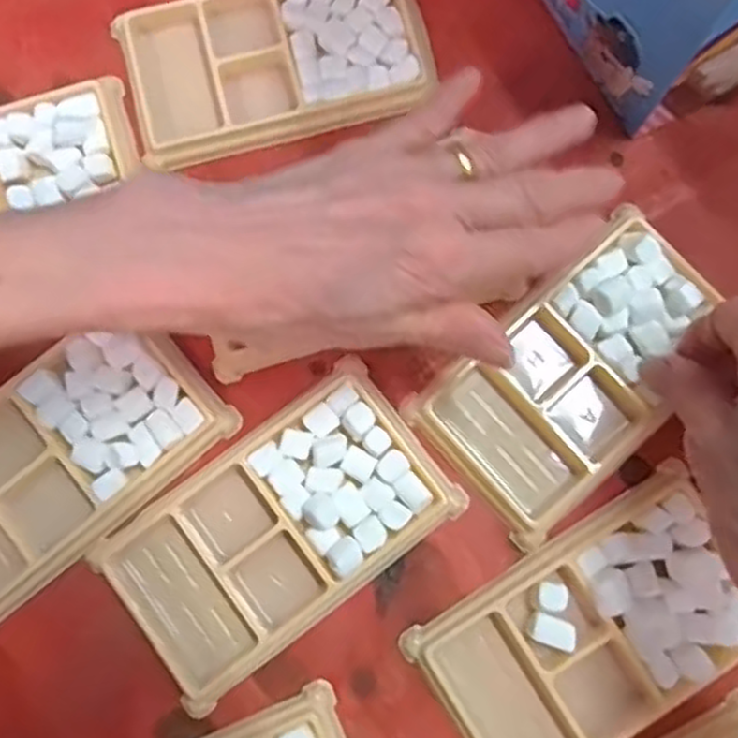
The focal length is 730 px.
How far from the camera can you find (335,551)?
292 mm

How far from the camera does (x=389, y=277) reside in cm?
23.4

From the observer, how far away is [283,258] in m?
0.23

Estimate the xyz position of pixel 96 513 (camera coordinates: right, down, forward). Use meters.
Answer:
(-0.109, 0.058, 0.294)

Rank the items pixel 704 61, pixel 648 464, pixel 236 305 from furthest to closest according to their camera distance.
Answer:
pixel 648 464
pixel 704 61
pixel 236 305

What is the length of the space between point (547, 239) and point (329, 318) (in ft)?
0.29

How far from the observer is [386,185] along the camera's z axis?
24.2cm

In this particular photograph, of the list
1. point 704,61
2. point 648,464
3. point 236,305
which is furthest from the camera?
point 648,464

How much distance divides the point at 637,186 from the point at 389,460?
0.17 metres

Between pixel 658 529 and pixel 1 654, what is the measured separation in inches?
10.74

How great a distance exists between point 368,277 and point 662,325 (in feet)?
0.48

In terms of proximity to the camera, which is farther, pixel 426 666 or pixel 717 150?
pixel 717 150

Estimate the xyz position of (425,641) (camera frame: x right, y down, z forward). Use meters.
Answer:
(0.022, 0.108, 0.290)

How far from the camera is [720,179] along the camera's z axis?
0.33 meters

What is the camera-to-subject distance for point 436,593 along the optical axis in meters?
0.30

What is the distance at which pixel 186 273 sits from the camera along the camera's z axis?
0.22 metres

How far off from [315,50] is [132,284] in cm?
17.4

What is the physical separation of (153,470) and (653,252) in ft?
0.75

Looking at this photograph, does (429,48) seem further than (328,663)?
Yes

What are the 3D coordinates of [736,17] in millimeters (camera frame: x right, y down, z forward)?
(125, -120, 248)

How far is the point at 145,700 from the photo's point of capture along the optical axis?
0.970ft

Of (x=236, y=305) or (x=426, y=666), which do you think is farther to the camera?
(x=426, y=666)

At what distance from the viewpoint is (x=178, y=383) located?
30.6cm
